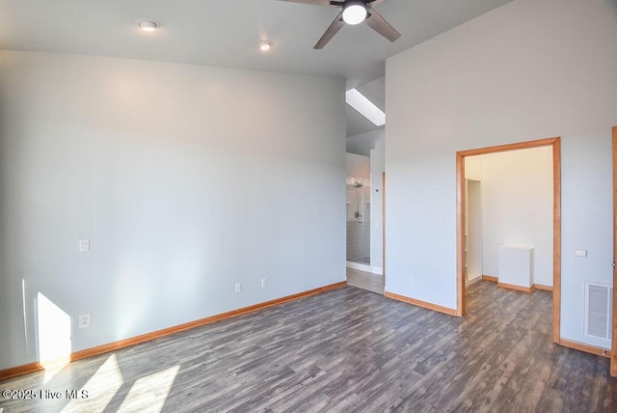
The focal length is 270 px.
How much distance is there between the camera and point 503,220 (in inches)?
207

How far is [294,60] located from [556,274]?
415 cm

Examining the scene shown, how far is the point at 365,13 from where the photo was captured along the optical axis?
2.19 meters

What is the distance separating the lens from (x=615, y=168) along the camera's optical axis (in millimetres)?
2436

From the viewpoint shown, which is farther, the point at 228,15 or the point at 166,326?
the point at 166,326

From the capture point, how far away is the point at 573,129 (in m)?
2.86

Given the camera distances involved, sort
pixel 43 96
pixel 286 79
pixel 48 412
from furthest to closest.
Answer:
pixel 286 79 > pixel 43 96 > pixel 48 412

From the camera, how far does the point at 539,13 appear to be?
3039 mm

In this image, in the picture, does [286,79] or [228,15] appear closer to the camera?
[228,15]

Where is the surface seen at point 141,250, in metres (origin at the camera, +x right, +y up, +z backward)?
(-1.95, -0.51, -3.20)

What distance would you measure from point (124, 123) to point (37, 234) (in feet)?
4.63

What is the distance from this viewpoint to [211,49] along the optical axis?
3287 mm

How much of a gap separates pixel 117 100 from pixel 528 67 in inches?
184

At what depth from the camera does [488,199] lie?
17.9 ft

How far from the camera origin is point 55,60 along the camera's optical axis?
9.11 feet

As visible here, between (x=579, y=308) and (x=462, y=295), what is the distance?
3.78ft

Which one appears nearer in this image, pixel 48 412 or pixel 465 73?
pixel 48 412

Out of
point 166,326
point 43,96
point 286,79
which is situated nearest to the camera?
point 43,96

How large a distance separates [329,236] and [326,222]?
0.28 meters

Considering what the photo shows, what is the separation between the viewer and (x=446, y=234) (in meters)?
3.85

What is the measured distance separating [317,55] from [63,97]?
3.02 meters

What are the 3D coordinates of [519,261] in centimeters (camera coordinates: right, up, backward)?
(370, -96, -482)

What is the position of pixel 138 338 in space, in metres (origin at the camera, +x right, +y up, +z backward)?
(-1.97, -1.52, -3.17)
